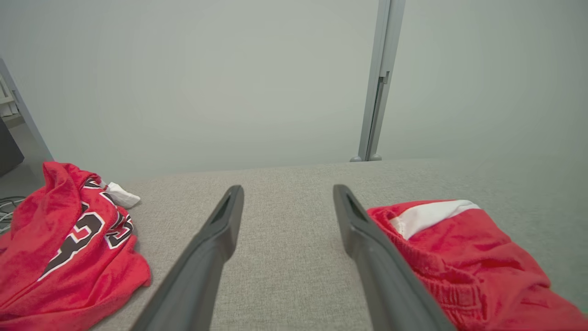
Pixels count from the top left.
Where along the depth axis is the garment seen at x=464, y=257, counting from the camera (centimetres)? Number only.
19.8
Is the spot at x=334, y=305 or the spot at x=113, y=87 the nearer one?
spot at x=334, y=305
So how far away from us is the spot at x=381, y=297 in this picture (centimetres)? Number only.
6.1
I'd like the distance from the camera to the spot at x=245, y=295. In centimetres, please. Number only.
20.8
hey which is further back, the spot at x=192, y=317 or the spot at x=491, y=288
spot at x=491, y=288
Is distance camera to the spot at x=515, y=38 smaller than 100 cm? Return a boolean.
True
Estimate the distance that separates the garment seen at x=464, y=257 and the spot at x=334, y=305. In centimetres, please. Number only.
12.4
